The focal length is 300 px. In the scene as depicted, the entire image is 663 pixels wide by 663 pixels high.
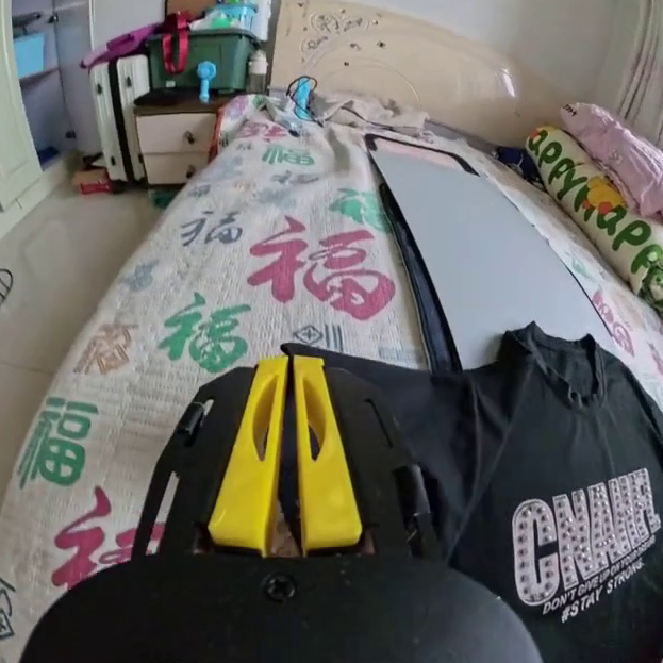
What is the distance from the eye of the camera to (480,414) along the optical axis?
1.528 feet

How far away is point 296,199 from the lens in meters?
0.864

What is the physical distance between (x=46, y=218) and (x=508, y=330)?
10.941 feet

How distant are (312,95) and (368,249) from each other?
1.721 m

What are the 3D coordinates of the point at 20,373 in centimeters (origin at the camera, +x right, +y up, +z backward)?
(-159.2, -18.5, -98.9)

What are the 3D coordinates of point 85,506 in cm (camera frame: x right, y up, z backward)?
(-32.0, -23.0, -26.4)

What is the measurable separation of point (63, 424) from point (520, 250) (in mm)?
1295

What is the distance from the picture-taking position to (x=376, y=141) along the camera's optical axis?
152.4 cm

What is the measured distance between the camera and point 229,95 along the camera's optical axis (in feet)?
5.679

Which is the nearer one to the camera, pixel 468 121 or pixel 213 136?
pixel 213 136

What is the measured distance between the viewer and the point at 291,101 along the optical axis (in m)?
1.574

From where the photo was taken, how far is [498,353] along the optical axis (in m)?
0.569

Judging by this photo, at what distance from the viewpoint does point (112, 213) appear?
1.911m

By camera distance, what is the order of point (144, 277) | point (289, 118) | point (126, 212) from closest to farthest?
point (144, 277) → point (289, 118) → point (126, 212)

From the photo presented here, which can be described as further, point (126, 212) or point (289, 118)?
point (126, 212)

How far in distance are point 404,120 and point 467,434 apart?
7.185 feet

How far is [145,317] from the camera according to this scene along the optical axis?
0.492m

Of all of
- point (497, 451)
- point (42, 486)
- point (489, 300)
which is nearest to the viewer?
point (42, 486)

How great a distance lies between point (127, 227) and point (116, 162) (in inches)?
28.69

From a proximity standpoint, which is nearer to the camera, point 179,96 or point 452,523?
point 452,523

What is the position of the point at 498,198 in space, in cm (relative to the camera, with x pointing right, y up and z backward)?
(81.5, 63.8, -126.4)

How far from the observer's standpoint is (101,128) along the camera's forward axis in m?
1.601

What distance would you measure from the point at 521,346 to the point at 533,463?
0.256 m
